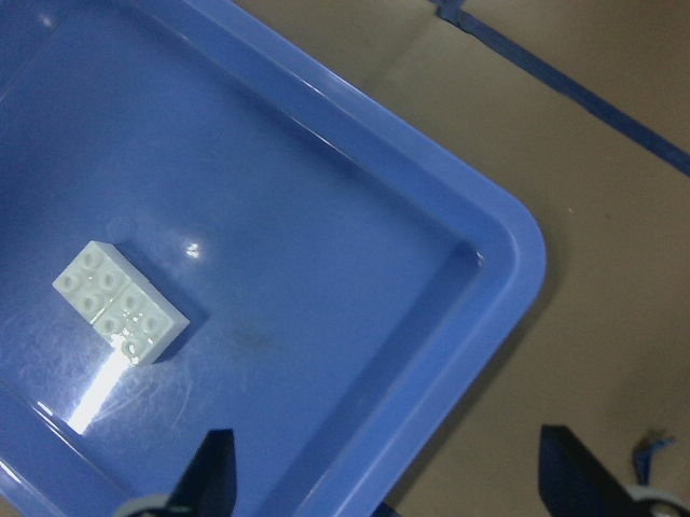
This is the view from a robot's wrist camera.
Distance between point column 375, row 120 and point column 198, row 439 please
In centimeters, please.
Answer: 19.0 centimetres
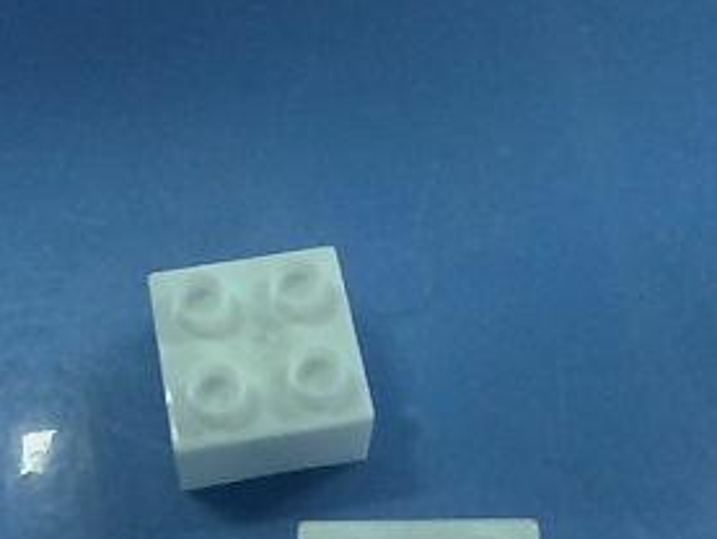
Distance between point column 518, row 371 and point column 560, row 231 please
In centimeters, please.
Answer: 3.1 centimetres
